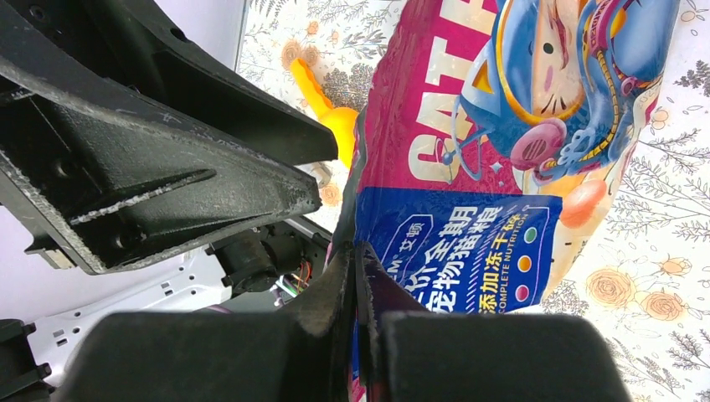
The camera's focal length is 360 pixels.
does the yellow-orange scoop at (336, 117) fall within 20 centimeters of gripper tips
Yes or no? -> No.
